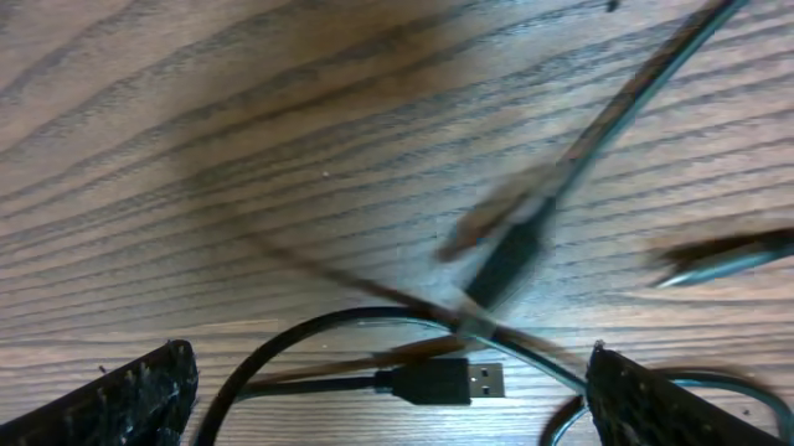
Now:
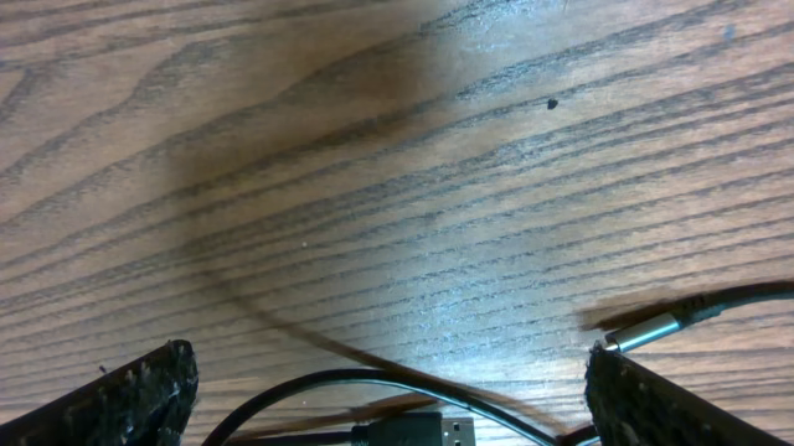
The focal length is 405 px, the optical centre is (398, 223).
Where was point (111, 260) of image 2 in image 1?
[121, 191]
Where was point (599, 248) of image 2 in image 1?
[653, 181]
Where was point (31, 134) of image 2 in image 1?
[28, 46]
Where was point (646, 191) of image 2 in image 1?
[714, 113]
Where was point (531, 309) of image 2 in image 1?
[570, 249]
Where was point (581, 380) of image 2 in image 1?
[619, 329]
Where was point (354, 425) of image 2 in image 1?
[376, 370]
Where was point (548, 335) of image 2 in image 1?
[587, 278]
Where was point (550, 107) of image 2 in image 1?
[609, 9]
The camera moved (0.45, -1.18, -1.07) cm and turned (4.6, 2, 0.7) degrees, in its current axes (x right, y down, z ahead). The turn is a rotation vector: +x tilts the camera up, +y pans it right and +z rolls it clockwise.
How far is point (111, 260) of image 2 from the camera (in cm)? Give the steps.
Same point in image 1: (121, 191)
Lens distortion: small
Without the rotation = (121, 191) rotated by (-4.6, -2, -0.7) degrees = (100, 227)
Disparity in y = 227 - 260 = -33 px
Pixels from centre = 227 - 223 = 4 px
Depth = (focal length * move down - pixels from centre * move ahead) / disparity = (405 * (-1.18) - 4 * (-1.07)) / (-33) = (-477.9 - (-4.28)) / (-33) = -473.62 / (-33) = 14.4 cm
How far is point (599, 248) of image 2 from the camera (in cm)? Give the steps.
Same point in image 1: (653, 181)
Lens distortion: small
Without the rotation = (653, 181) rotated by (-4.6, -2, -0.7) degrees = (632, 211)
Disparity in y = 211 - 248 = -37 px
Pixels from centre = 211 - 223 = -12 px
Depth = (focal length * move down - pixels from centre * move ahead) / disparity = (405 * (-1.18) - (-12) * (-1.07)) / (-37) = (-477.9 - 12.84) / (-37) = -490.74 / (-37) = 13.3 cm
